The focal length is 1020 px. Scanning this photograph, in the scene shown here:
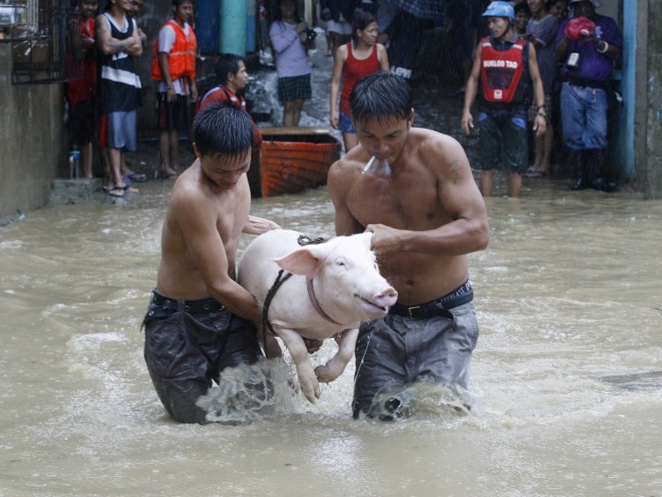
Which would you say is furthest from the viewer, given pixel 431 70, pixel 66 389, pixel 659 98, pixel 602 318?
pixel 431 70

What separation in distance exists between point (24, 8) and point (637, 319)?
647cm

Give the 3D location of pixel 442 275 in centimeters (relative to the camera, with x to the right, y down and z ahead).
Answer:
(50, 12, 457)

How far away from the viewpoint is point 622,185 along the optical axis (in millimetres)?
12814

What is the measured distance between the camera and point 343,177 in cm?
461

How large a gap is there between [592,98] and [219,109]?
8848 mm

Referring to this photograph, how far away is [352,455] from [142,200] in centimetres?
816

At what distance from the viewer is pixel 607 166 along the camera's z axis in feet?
43.6

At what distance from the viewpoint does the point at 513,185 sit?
38.5ft

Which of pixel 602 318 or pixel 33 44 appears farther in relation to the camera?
pixel 33 44

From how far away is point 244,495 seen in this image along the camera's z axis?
3767 mm

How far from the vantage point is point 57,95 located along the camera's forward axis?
38.6 feet

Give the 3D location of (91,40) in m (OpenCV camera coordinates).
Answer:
(-2.68, -2.32, 11.35)

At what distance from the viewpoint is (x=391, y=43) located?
14539 millimetres

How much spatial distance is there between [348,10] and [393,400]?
37.5 ft

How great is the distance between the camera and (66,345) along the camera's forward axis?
6261 mm

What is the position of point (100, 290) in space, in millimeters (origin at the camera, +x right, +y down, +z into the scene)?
(-1749, 315, 7702)

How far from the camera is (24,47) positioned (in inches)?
411

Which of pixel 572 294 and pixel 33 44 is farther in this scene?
pixel 33 44

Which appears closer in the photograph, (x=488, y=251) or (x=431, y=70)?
(x=488, y=251)

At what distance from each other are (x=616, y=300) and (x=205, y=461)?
162 inches

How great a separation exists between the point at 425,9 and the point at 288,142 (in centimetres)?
357

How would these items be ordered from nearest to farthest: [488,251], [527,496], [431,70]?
[527,496] → [488,251] → [431,70]
